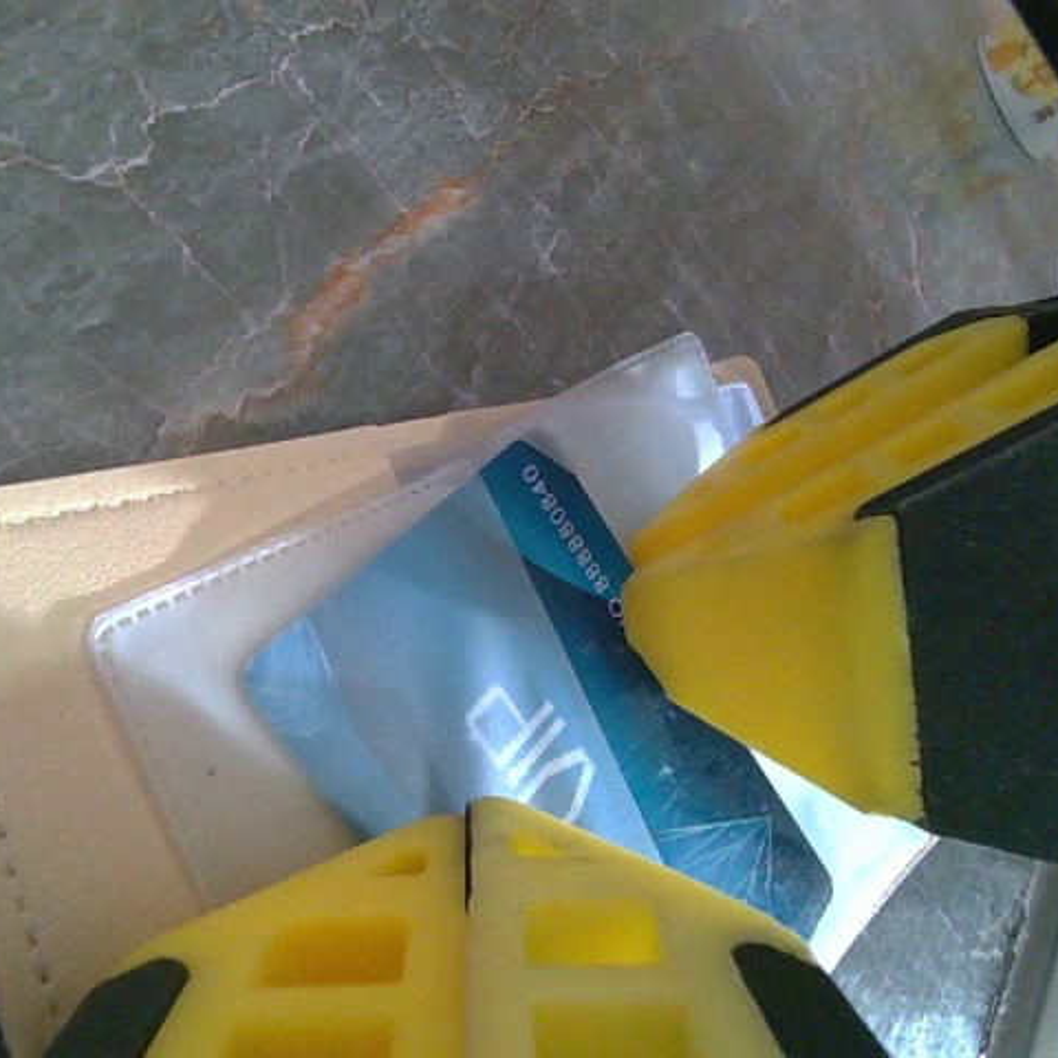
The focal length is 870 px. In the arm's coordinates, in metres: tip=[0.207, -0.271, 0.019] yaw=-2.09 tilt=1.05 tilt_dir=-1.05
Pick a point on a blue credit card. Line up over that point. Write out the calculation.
Blue credit card: pixel (466, 671)
Going straight down, the gripper lands at: (411, 855)
Error right in the image ~ -0.001 m
Error up in the image ~ 0.020 m
Image right, in the arm's axes = (cos(yaw), sin(yaw)) = (cos(-2.09), sin(-2.09)) = (-0.496, -0.868)
Image up, in the arm's axes = (-sin(yaw), cos(yaw)) = (0.868, -0.496)
Move = error right * image right + error up * image up = -0.001 * (-0.496, -0.868) + 0.020 * (0.868, -0.496) = (0.018, -0.009) m
Target = tip + move = (0.207, -0.271) + (0.018, -0.009) = (0.225, -0.280) m
Distance to move = sqrt(0.018**2 + (-0.009)**2) = 0.02012 m
Lined up to begin with (within 0.02 m)? 0.02012 >= 0.02, so no
